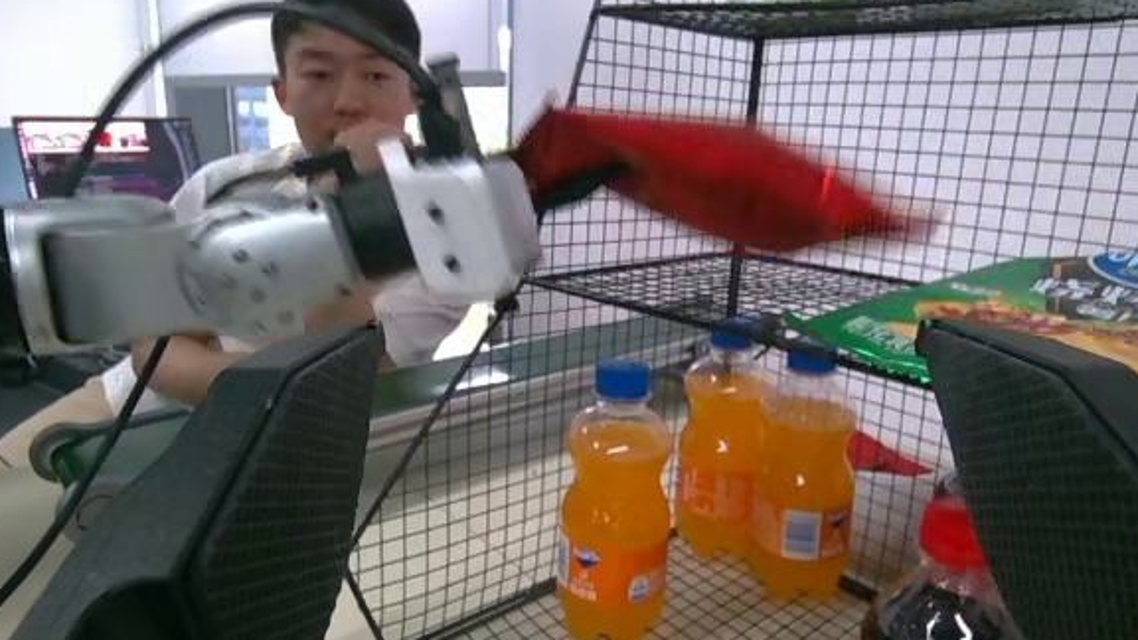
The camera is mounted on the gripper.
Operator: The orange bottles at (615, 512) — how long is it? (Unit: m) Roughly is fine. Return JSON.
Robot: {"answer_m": 0.16}
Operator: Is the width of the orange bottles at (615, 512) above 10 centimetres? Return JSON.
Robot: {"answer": false}
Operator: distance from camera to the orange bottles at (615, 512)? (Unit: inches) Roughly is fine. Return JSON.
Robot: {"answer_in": 16}
